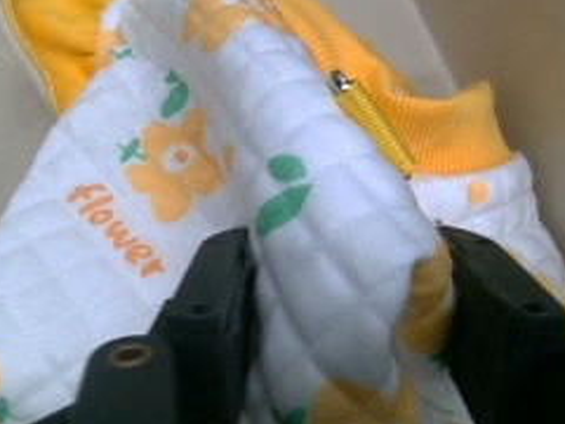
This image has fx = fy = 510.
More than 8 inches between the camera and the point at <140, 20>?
no
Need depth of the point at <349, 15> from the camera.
about 7.8 inches
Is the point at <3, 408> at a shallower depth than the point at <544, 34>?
yes
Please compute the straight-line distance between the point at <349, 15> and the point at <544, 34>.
about 3.0 inches
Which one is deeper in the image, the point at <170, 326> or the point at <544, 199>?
the point at <544, 199>
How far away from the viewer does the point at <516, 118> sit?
about 6.4 inches
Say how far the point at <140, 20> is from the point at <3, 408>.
about 4.1 inches
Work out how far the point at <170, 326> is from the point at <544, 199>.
about 5.4 inches
